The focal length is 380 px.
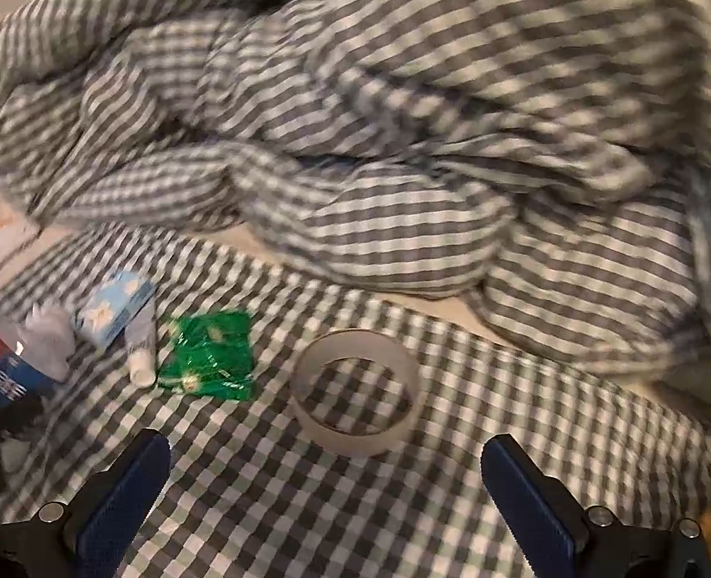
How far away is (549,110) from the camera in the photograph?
0.200 metres

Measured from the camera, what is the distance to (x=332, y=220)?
31.1cm

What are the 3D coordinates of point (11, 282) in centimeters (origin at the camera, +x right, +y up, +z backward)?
(-36.8, 1.9, -27.9)

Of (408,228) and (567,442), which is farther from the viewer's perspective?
(408,228)

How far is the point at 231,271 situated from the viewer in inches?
12.90

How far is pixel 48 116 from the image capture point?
281mm

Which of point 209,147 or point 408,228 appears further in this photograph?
point 209,147

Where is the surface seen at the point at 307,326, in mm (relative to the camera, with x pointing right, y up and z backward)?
(-36, -28, -285)

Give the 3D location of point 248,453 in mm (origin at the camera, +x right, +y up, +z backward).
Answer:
(-66, -101, -209)

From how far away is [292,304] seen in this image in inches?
11.86

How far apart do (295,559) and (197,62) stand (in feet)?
1.380

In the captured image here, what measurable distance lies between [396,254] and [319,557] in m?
0.218

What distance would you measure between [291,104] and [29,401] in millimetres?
291

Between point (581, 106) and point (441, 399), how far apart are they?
22.0 centimetres

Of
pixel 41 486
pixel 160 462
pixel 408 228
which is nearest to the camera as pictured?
pixel 160 462

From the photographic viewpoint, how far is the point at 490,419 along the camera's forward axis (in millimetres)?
235

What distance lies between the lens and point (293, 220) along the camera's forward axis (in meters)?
0.315

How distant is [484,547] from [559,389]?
0.131m

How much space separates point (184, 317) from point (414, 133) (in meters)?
0.232

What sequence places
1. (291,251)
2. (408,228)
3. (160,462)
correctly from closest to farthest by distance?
1. (160,462)
2. (408,228)
3. (291,251)

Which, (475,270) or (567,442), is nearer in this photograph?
(567,442)

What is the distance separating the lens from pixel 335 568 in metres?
0.160

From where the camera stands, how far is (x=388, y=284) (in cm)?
30.4
